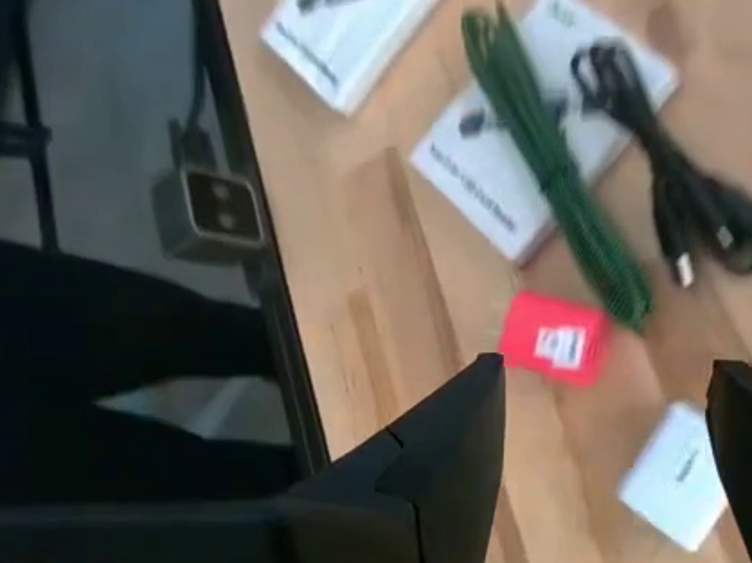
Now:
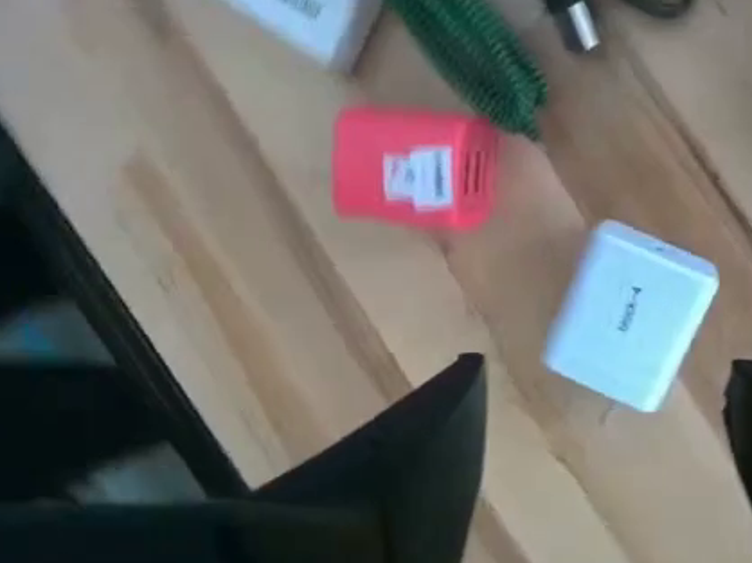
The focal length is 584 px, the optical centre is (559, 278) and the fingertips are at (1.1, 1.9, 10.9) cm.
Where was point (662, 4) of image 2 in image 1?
[739, 266]
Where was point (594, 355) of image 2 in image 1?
[655, 496]
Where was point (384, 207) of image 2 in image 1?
[531, 360]
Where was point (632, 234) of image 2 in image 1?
[697, 413]
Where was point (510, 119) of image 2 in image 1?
[627, 320]
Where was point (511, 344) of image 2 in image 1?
[592, 477]
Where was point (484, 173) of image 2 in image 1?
[599, 351]
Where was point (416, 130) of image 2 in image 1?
[565, 315]
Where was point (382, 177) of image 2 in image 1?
[536, 340]
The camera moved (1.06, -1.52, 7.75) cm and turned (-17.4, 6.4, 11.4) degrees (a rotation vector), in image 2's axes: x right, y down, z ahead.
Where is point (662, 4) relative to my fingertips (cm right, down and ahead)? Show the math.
Same point in image 1: (739, 266)
Lens distortion: small
Without the rotation = (739, 266) rotated by (17.4, -6.4, -11.4) degrees = (654, 55)
Shift in y = 55 - 4 = 51 px
Pixels from centre = 55 - 278 = -223 px
Depth = (focal length * move down - pixels from centre * move ahead) / shift = (584 * (-1.52) - (-223) * 7.75) / 51 = (-887.68 - (-1728.25)) / 51 = 840.57 / 51 = 16.5 cm
Right of the camera = (x - centre x) * depth / focal length = (662 - 559) * 16.5 / 584 = 2.9 cm
Down from the camera = (y - centre y) * depth / focal length = (4 - 278) * 16.5 / 584 = -7.7 cm
Offset = (right, down, depth) - fingertips = (2.9, -7.7, 16.5) - (1.1, 1.9, 10.9) = (1.8, -9.6, 5.6) cm
Would the fingertips close on that exact spot? no
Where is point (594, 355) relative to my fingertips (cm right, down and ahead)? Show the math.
Same point in image 1: (655, 496)
Lens distortion: small
Without the rotation = (655, 496) rotated by (17.4, -6.4, -11.4) degrees = (606, 294)
Shift in y = 294 - 355 = -61 px
Pixels from centre = 294 - 278 = 16 px
Depth = (focal length * move down - pixels from centre * move ahead) / shift = (584 * (-1.52) - 16 * 7.75) / (-61) = (-887.68 - 124) / (-61) = -1011.68 / (-61) = 16.6 cm
Right of the camera = (x - centre x) * depth / focal length = (594 - 559) * 16.6 / 584 = 1.0 cm
Down from the camera = (y - centre y) * depth / focal length = (355 - 278) * 16.6 / 584 = 2.2 cm
Offset = (right, down, depth) - fingertips = (1.0, 2.2, 16.6) - (1.1, 1.9, 10.9) = (-0.1, 0.3, 5.7) cm
Would the fingertips close on that exact spot? no
